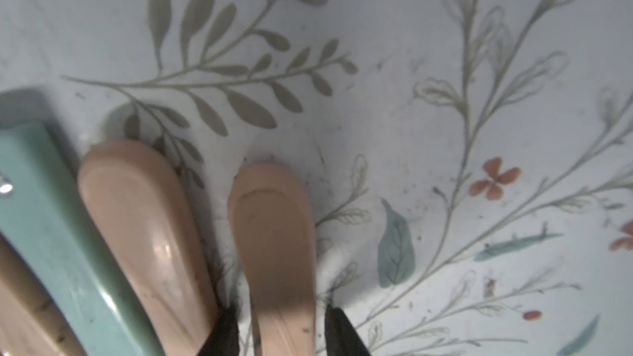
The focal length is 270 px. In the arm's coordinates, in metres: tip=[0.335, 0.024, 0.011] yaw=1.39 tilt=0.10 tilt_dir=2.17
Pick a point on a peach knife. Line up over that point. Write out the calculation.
Peach knife: at (276, 248)
Where the gripper would land: (288, 324)
Gap right in the picture ≈ -0.005 m
Gap up in the picture ≈ 0.039 m
Picture right, in the arm's axes = (cos(yaw), sin(yaw)) = (cos(1.39), sin(1.39)) = (0.180, 0.984)
Picture up, in the arm's axes = (-sin(yaw), cos(yaw)) = (-0.984, 0.180)
Move = gap right × picture right + gap up × picture up = -0.005 × (0.180, 0.984) + 0.039 × (-0.984, 0.180) = (-0.039, 0.002) m
Target = tip + move = (0.335, 0.024) + (-0.039, 0.002) = (0.296, 0.026) m
Length of the move = √((-0.039)² + 0.002²) = 0.039 m
Lined up to begin with (within 0.02 m)? 0.039 ≥ 0.02, so no
